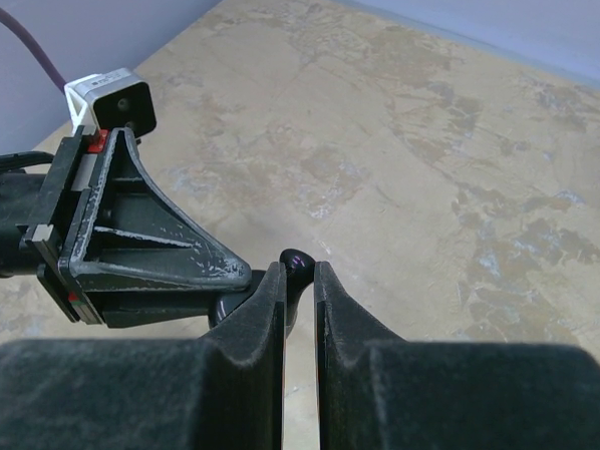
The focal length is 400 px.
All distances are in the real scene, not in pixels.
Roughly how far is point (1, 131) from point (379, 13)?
52.7 cm

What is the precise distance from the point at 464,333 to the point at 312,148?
24.0 centimetres

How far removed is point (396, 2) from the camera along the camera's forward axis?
52.8 centimetres

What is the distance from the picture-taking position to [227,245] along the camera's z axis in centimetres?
39.2

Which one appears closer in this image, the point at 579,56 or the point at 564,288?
the point at 564,288

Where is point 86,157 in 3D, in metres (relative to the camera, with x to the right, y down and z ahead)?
(-0.118, -0.037, 0.217)

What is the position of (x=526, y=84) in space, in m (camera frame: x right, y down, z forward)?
(0.247, -0.154, 0.425)

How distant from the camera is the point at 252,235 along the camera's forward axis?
1.285ft

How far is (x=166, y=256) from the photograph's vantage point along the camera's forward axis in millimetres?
199

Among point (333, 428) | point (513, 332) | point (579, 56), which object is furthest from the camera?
point (579, 56)

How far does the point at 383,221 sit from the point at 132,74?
240mm

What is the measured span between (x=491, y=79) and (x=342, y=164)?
0.199 metres

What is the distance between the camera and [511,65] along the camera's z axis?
1.448 ft

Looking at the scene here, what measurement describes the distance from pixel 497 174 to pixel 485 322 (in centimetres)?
14.8

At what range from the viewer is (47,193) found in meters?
0.188

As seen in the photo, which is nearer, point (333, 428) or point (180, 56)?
point (333, 428)

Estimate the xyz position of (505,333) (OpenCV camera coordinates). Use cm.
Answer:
(16.1, 8.5, 30.4)

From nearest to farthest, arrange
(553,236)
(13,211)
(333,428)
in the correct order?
(333,428) < (13,211) < (553,236)

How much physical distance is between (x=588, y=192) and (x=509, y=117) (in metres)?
0.109

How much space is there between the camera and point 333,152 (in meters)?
0.426

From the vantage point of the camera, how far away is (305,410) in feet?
0.994

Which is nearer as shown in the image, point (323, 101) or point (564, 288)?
point (564, 288)

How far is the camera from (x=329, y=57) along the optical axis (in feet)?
1.657
